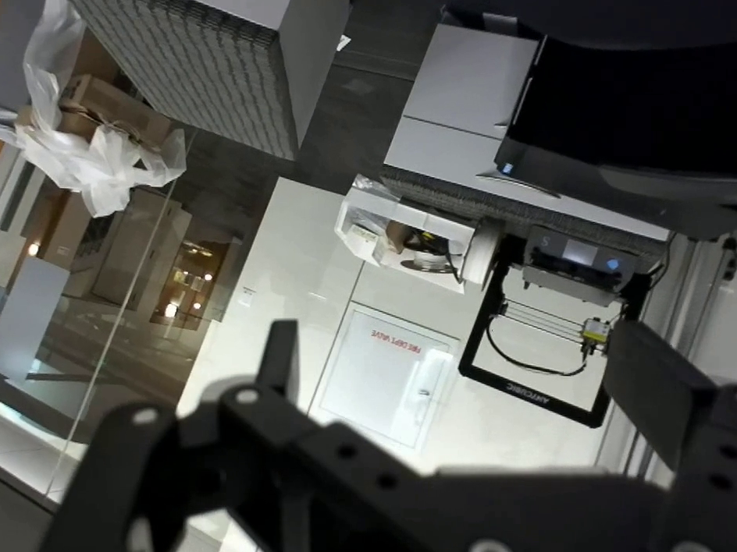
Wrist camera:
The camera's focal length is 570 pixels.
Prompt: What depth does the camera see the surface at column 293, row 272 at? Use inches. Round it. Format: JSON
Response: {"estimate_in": 164}

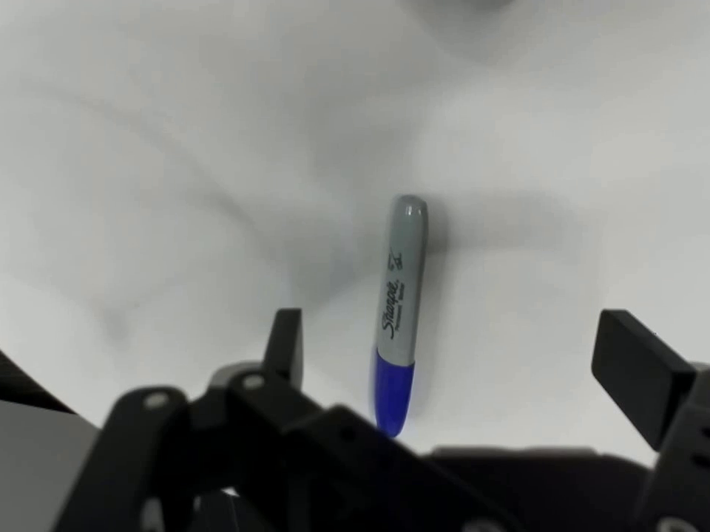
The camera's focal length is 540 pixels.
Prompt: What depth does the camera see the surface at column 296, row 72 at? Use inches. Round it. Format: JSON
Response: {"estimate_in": 9}

